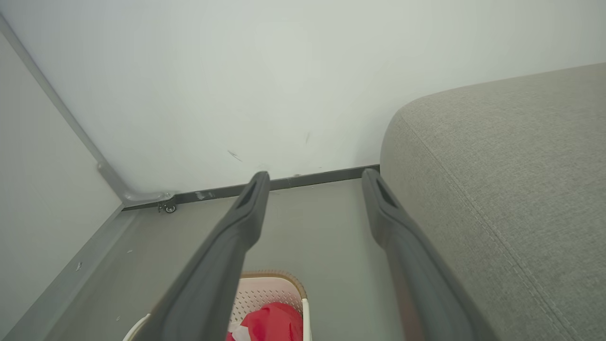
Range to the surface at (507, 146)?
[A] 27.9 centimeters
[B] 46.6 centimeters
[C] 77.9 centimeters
A
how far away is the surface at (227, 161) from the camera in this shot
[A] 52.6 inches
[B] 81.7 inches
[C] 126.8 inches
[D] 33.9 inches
D
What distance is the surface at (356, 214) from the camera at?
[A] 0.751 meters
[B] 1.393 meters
A
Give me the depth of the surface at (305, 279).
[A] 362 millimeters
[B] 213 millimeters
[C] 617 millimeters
C
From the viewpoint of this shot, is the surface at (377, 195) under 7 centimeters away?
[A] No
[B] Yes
A
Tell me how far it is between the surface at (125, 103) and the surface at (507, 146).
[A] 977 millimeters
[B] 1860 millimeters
A
